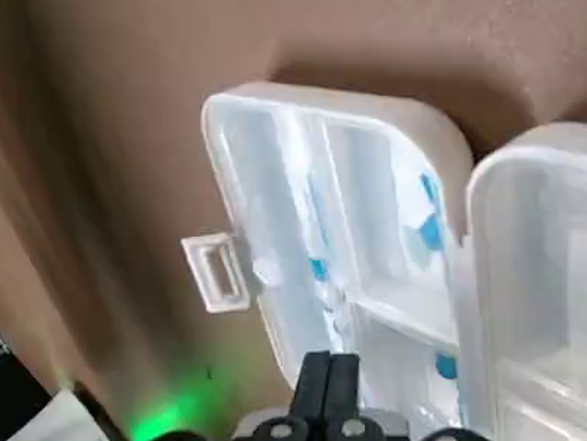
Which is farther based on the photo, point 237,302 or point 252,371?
point 252,371

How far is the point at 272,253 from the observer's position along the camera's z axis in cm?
17.7

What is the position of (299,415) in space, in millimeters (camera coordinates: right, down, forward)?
(2, 40, 122)

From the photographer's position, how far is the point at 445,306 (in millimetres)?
136

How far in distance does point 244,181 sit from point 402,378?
74mm

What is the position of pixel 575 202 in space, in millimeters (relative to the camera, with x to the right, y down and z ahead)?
(46, -3, 87)

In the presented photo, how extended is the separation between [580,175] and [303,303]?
11.4 centimetres

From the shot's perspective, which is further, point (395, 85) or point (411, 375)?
point (411, 375)

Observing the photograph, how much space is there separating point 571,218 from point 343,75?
61 millimetres

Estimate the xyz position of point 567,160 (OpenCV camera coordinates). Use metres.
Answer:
(0.039, -0.008, 0.076)

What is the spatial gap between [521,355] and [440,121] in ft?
0.166

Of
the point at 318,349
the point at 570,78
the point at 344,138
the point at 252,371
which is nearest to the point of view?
the point at 570,78

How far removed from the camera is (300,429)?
0.371 ft

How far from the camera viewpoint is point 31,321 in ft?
2.438

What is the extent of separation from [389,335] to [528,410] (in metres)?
0.050

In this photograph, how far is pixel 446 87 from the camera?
10.7 centimetres

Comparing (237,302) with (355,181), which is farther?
(237,302)

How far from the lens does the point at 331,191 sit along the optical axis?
0.488ft

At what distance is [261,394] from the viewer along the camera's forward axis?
0.274 meters

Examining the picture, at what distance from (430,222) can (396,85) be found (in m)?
0.032

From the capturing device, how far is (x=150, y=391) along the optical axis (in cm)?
44.7

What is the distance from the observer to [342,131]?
133 mm

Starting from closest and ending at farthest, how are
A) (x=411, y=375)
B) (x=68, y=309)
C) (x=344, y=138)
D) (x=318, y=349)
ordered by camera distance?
(x=344, y=138) → (x=411, y=375) → (x=318, y=349) → (x=68, y=309)
